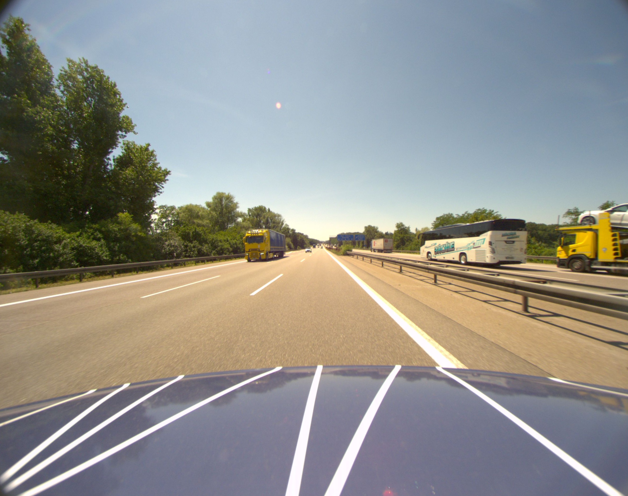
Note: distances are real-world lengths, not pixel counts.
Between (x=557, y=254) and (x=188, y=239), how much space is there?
36215mm

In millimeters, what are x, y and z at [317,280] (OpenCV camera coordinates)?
(201, 1599, 11258)

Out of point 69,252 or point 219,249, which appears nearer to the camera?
point 69,252

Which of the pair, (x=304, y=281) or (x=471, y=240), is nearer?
(x=304, y=281)

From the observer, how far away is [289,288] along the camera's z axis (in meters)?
9.37

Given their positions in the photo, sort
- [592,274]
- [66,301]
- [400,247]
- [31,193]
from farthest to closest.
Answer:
[400,247] > [31,193] > [592,274] > [66,301]

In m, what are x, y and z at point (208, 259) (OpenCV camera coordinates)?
(-12.33, 1.35, 27.42)

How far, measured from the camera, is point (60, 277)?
40.1 ft

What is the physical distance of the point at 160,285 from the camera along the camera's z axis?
1151 cm

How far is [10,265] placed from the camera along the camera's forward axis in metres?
12.5

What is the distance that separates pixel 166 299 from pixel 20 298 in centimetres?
642

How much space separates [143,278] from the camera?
14948mm

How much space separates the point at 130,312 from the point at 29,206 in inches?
957

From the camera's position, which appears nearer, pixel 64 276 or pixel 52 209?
pixel 64 276

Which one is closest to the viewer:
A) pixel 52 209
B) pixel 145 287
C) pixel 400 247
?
pixel 145 287

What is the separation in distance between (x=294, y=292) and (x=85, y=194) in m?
23.4

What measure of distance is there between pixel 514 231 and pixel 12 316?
21.9m

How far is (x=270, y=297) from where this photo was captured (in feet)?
25.7

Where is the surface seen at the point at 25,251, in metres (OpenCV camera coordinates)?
(-15.95, 0.21, 13.27)

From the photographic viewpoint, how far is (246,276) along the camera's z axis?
14357 mm

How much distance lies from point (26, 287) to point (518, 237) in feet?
89.3

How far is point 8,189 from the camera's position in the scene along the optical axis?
666 inches

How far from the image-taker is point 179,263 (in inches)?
865
